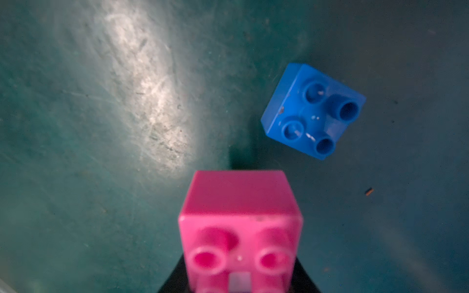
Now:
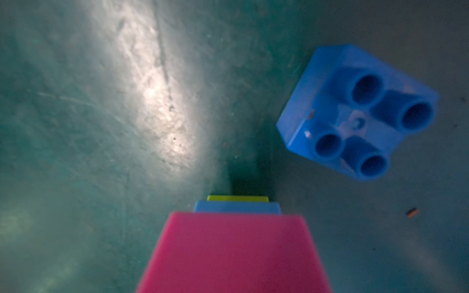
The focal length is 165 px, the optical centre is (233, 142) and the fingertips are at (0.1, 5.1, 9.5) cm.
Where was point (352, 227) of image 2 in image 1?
[324, 204]
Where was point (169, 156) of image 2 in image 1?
[176, 145]
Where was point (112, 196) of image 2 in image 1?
[125, 180]
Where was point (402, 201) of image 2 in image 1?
[361, 183]
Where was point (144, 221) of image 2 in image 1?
[151, 202]
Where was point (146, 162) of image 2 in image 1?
[156, 150]
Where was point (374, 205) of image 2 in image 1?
[339, 185]
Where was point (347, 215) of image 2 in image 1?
[319, 194]
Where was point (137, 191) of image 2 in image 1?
[146, 176]
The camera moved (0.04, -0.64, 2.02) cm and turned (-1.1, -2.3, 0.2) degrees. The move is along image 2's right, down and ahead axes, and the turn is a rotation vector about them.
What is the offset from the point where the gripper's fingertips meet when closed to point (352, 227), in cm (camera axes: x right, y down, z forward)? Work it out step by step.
In image 1: (324, 204)
Lens distortion: small
Without the rotation = (324, 204) rotated by (1.1, 2.3, -0.2) degrees = (332, 201)
Disparity in y = 201 - 227 = -26 px
Pixels from centre = 201 - 142 = 59 px
Depth = (focal length * move down - pixels from centre * move ahead) / disparity = (165 * (-0.64) - 59 * 2.02) / (-26) = (-105.6 - 119.18) / (-26) = -224.78 / (-26) = 8.6 cm
Right of the camera: about 6.3 cm
Down from the camera: about 4.2 cm
Offset = (right, down, depth) - fingertips = (6.3, 4.2, 8.6) - (0.1, 5.1, 9.5) = (6.2, -0.9, -0.9) cm
Would the fingertips close on that exact spot? no
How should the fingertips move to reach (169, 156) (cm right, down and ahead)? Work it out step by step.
In image 1: (176, 145)
Lens distortion: small
Without the rotation = (176, 145) rotated by (1.1, 2.3, -0.2) degrees = (183, 142)
Disparity in x = 183 - 169 = 14 px
Pixels from centre = 183 - 233 = -50 px
Depth = (focal length * move right - pixels from centre * move ahead) / disparity = (165 * 0.04 - (-50) * 2.02) / 14 = (6.6 - (-101)) / 14 = 107.6 / 14 = 7.7 cm
Right of the camera = (x - centre x) * depth / focal length = (169 - 233) * 7.7 / 165 = -3.0 cm
Down from the camera = (y - centre y) * depth / focal length = (156 - 142) * 7.7 / 165 = 0.7 cm
Offset = (right, down, depth) - fingertips = (-3.0, 0.7, 7.7) - (0.1, 5.1, 9.5) = (-3.1, -4.4, -1.8) cm
Would the fingertips close on that exact spot? no
